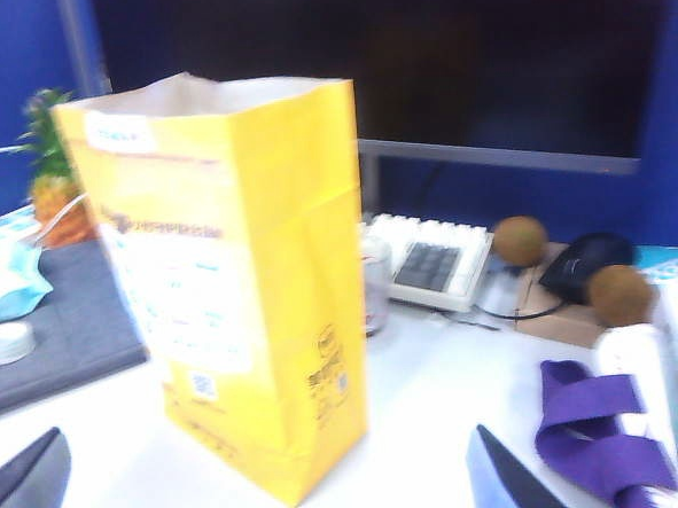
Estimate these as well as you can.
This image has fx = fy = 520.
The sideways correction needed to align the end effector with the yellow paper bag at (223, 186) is 4.3 cm to the left.
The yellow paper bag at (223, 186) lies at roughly 26.8 cm from the camera.
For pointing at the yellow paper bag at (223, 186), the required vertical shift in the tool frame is down.
